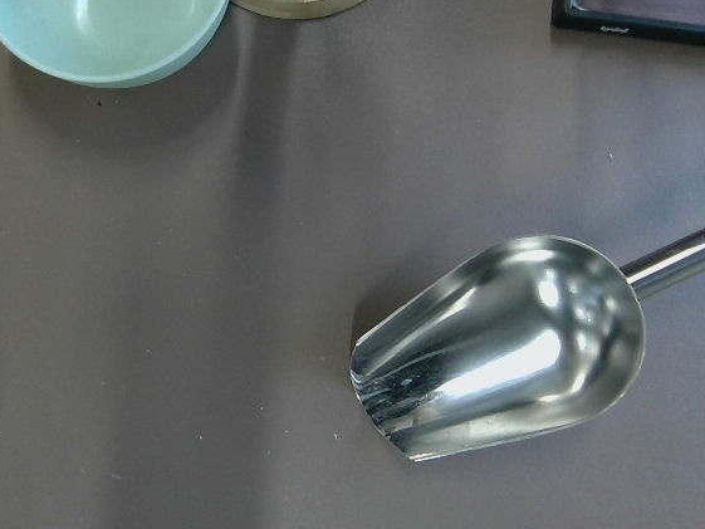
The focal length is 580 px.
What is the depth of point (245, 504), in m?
0.32
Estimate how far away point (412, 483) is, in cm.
31.9
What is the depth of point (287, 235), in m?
0.33
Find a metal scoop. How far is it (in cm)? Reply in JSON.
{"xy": [519, 346], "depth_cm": 30.3}
